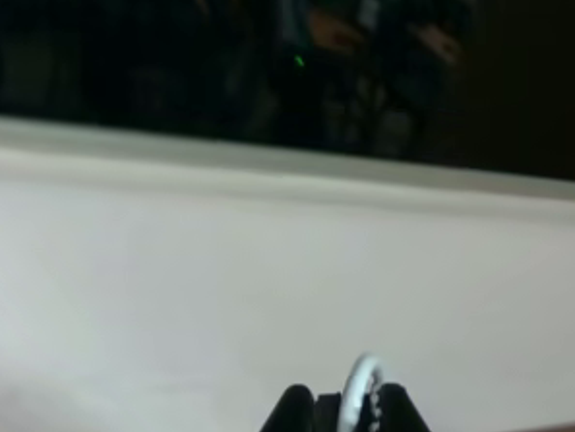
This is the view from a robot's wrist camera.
The spot at pixel column 548, row 413 from the spot at pixel column 401, row 270, distance (centimetres)? A rough figure will do. Leave out the unit.
44
Estimate depth: the spot at pixel column 351, row 179. I need it in centimetres. A rough figure will do. Leave out the unit.
58
In this picture, how far from the camera is the spot at pixel column 401, row 270 (centimetres)? A rough figure will do. Leave out the unit.
64
